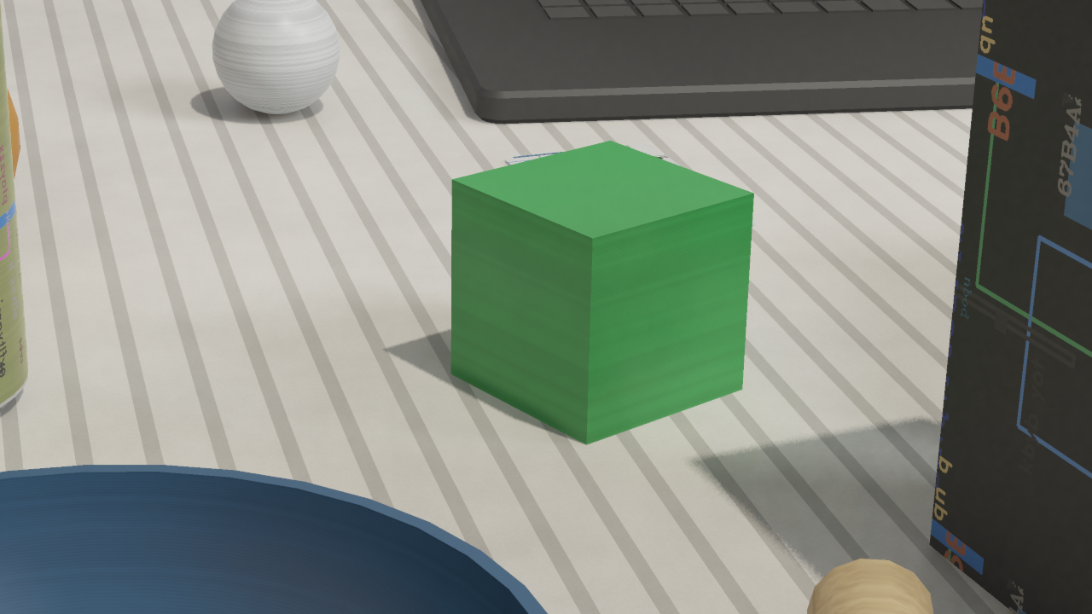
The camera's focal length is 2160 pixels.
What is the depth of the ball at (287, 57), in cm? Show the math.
Real size ~ 4.4 cm
Edges: (212, 57), (339, 57)
Size in the image = 339 - 212 = 127 px
Distance from the camera = focal length * real size / size in the image = 2160 * 4.4 / 127 = 74.8 cm
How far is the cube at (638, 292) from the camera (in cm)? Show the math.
Real size ~ 7.5 cm
Edges: (451, 292), (747, 292)
Size in the image = 747 - 451 = 296 px
Distance from the camera = focal length * real size / size in the image = 2160 * 7.5 / 296 = 54.7 cm
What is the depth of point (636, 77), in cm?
78.4
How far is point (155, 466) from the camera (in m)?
0.41
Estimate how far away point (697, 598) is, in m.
0.46
